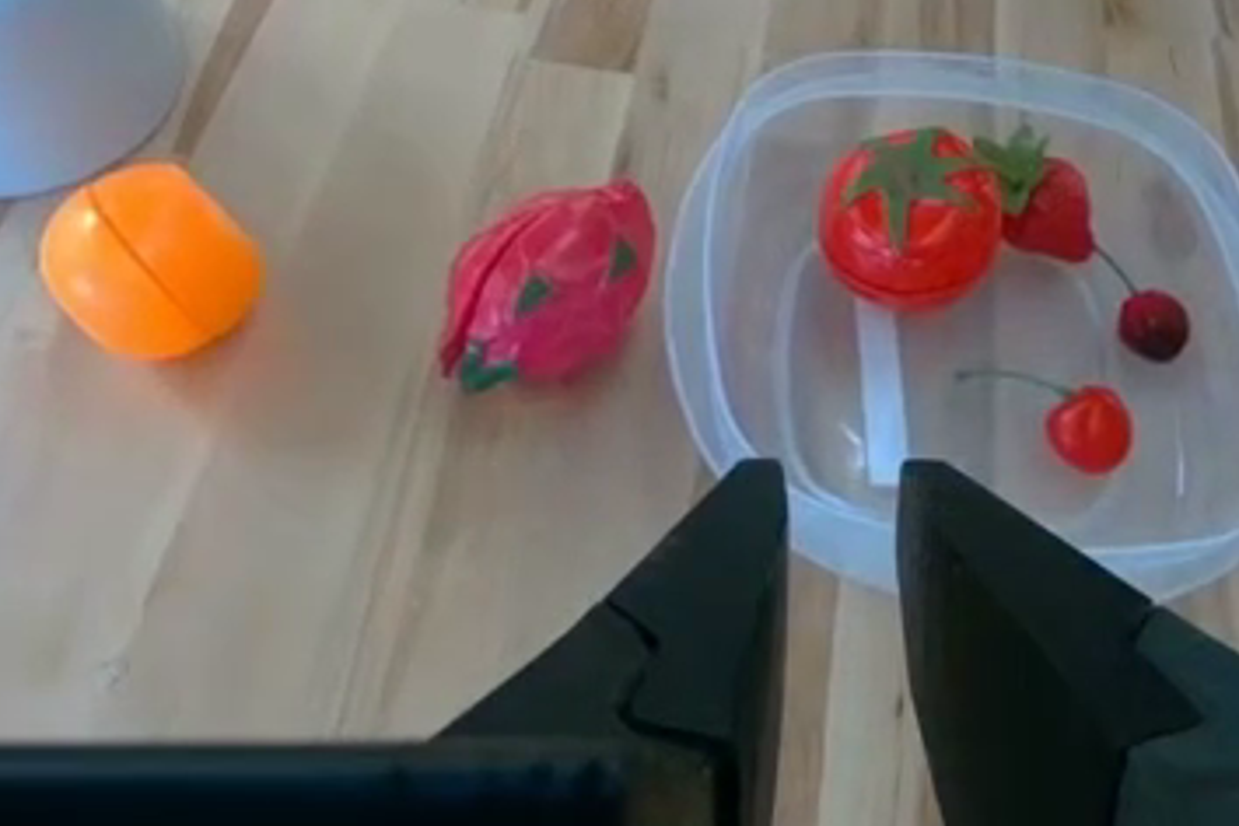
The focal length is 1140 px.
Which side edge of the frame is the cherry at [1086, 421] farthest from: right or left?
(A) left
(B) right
(A)
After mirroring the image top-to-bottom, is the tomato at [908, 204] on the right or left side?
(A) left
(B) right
(B)
